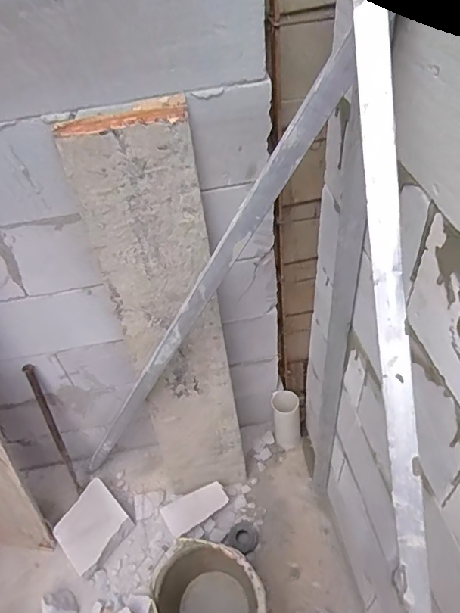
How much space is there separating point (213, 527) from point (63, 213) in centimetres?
102.2

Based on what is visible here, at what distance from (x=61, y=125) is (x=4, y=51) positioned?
13.0 cm

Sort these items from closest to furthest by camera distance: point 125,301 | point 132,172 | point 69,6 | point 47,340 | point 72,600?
1. point 69,6
2. point 132,172
3. point 125,301
4. point 47,340
5. point 72,600

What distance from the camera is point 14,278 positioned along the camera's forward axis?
1035 millimetres

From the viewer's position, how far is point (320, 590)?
1.310 meters

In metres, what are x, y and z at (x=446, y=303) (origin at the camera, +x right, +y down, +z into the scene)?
(0.266, -0.003, 0.576)

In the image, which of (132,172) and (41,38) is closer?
(41,38)

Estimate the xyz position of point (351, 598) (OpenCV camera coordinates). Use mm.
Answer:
(327, 788, 1262)

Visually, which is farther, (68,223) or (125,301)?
(125,301)

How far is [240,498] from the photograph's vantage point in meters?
1.463

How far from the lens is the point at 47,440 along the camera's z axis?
1.524 meters

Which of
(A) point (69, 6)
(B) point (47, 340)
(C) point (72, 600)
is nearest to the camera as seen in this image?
(A) point (69, 6)

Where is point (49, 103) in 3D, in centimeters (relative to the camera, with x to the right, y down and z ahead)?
(-30.1, -33.8, 78.0)

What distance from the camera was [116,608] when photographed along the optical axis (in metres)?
1.293

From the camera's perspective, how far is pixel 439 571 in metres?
0.732

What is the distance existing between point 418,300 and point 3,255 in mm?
812

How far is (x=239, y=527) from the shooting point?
1.413 meters

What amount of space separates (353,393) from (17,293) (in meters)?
0.780

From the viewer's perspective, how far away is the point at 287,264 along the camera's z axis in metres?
1.173

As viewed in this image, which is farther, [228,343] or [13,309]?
[228,343]

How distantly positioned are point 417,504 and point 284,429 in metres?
1.023

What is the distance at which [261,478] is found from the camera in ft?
4.951

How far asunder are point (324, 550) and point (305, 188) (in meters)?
1.030
